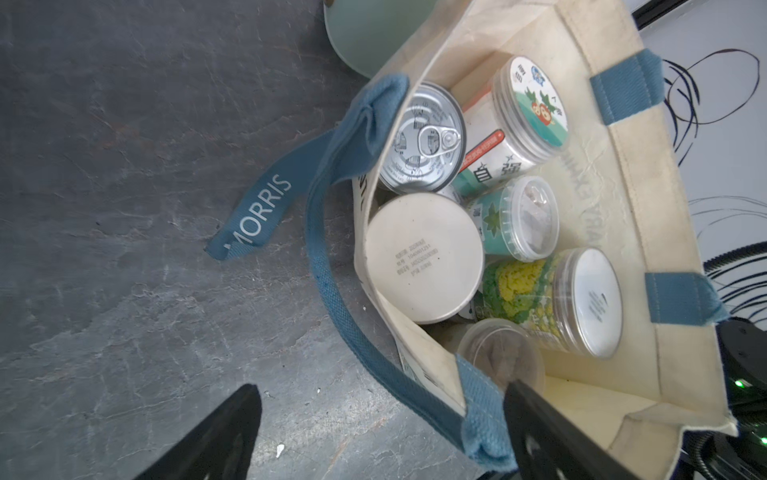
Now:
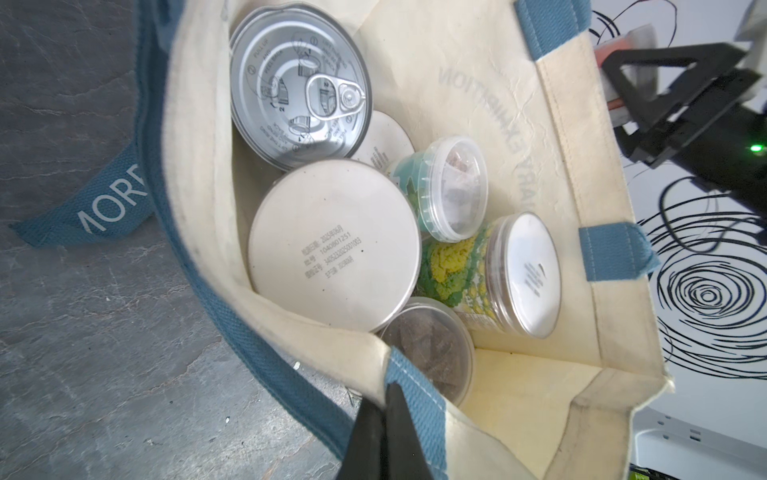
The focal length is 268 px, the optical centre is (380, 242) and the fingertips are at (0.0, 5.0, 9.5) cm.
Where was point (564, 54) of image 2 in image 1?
[636, 121]
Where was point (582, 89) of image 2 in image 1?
[653, 152]
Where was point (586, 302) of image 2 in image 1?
[649, 341]
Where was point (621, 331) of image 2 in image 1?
[683, 372]
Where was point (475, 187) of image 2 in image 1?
[548, 219]
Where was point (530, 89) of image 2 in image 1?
[601, 148]
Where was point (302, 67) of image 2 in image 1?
[416, 122]
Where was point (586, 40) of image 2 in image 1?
[658, 111]
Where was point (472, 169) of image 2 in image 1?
[544, 205]
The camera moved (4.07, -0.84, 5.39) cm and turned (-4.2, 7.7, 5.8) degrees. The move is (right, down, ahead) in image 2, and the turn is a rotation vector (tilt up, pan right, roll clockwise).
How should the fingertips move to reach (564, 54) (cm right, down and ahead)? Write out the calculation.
In image 1: (636, 121)
Lens distortion: small
With the camera's turn undone = (636, 121) rotated by (4.2, -7.7, -5.8) degrees = (570, 89)
Shift in y = 89 - 54 = 35 px
Pixels from centre = 89 - 242 = -153 px
Depth = (focal length * move down - pixels from centre * move ahead) / shift = (268 * (-0.84) - (-153) * 5.39) / 35 = (-225.12 - (-824.67)) / 35 = 599.55 / 35 = 17.1 cm
Right of the camera: about 11.7 cm
Down from the camera: about -11.2 cm
From the fingertips = (right, down, depth) - fingertips = (11.7, -11.2, 17.1) - (0.0, 5.0, 9.5) = (11.7, -16.2, 7.6) cm
Is that point where the fingertips would close? no
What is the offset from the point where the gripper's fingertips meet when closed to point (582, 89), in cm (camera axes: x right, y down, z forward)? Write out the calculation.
In image 1: (653, 152)
Lens distortion: small, but non-square pixels can throw off triangulation
Depth: about 17.7 cm
Right of the camera: about 13.3 cm
Down from the camera: about -9.4 cm
From the fingertips = (right, down, depth) - fingertips = (13.3, -9.4, 17.7) - (0.0, 5.0, 9.5) = (13.3, -14.4, 8.2) cm
Is that point where the fingertips would close? no
